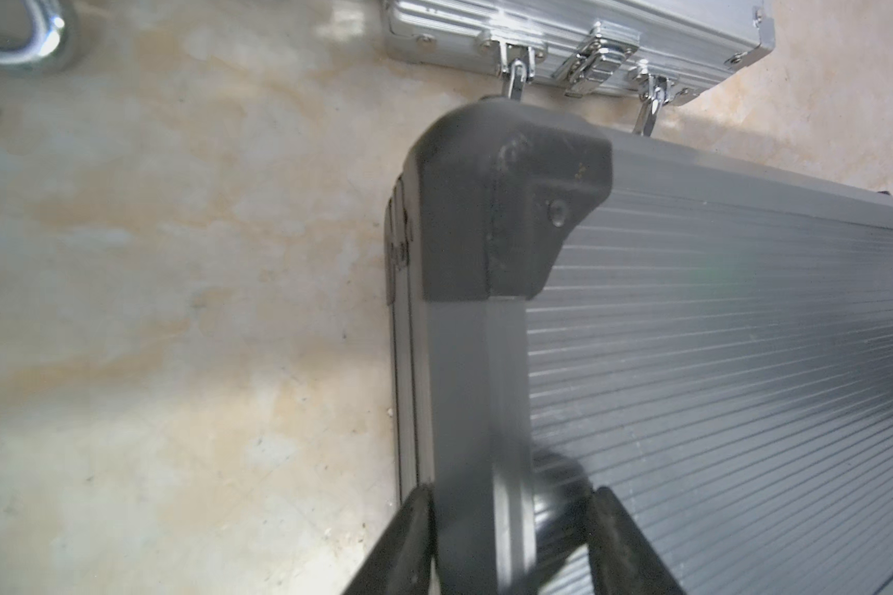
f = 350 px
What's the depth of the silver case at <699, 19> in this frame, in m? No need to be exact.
0.17
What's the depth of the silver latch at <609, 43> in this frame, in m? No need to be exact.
0.16
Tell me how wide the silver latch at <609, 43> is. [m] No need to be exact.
0.02
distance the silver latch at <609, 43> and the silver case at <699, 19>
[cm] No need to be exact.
5
